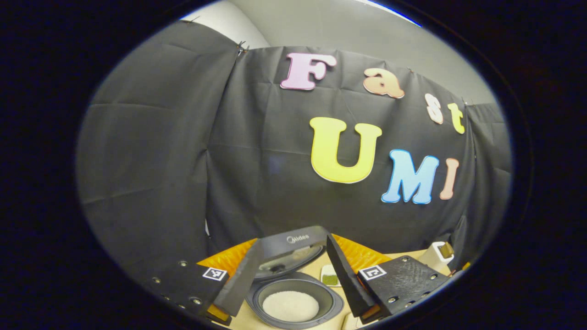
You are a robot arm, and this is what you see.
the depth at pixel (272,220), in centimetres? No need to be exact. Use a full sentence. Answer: Pixel (272,220) is at a depth of 71 cm.
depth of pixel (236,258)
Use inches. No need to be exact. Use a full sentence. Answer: Pixel (236,258) is at a depth of 4 in.
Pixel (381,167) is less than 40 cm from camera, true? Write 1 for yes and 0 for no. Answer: 0
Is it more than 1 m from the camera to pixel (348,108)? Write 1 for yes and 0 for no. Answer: 0
